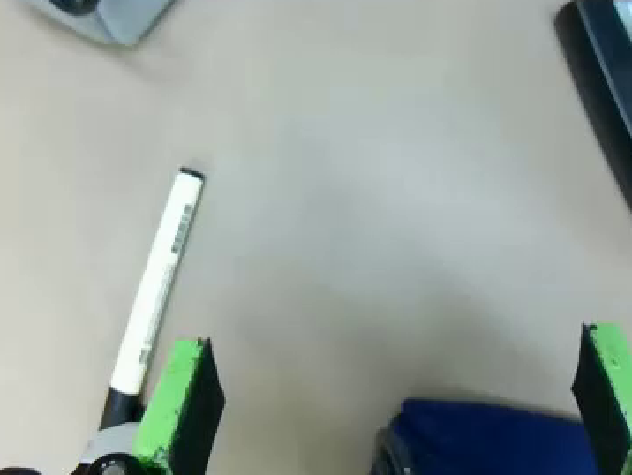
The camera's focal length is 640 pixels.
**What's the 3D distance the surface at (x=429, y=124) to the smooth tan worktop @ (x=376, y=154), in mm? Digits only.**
25

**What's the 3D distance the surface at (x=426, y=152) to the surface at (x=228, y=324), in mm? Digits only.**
101

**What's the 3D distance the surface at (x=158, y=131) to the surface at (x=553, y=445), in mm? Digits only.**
200

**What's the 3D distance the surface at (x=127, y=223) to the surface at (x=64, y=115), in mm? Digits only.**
51

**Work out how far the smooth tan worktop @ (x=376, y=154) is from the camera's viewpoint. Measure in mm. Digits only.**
246

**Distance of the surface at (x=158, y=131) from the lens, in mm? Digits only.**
243

